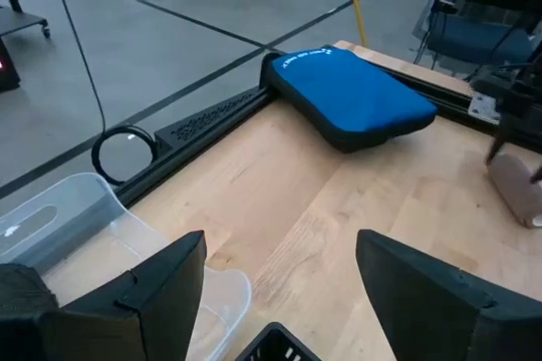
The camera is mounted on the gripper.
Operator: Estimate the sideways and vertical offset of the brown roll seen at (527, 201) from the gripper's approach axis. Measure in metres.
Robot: right by 0.313 m and down by 0.093 m
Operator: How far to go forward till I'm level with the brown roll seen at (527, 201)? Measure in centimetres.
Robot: 25.4 cm
